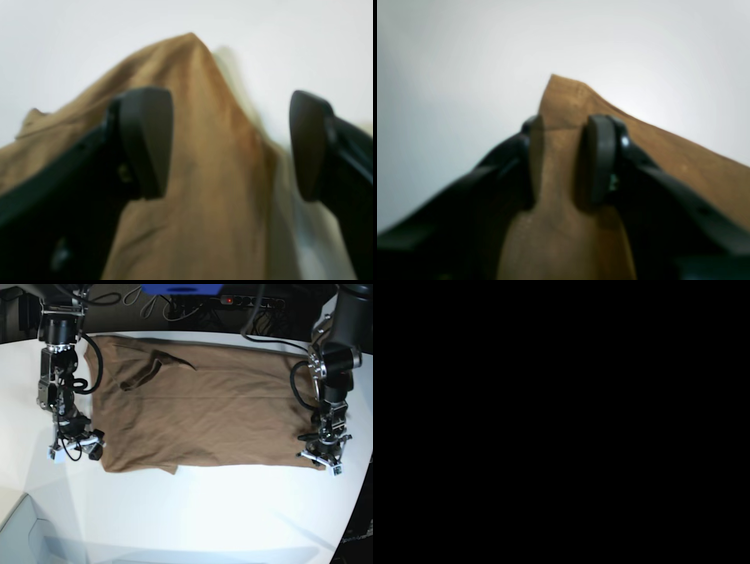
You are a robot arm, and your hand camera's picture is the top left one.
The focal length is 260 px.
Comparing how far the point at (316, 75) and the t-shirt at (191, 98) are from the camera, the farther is the t-shirt at (191, 98).
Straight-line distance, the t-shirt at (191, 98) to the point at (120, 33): 4.5 inches.
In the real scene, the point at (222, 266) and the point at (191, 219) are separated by 1.2 inches, point to point.
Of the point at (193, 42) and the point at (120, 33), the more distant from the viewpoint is the point at (120, 33).
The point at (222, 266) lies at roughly 5.8 inches from the camera.
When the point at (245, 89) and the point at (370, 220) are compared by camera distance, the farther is the point at (245, 89).
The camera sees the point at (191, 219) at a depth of 5.9 inches.
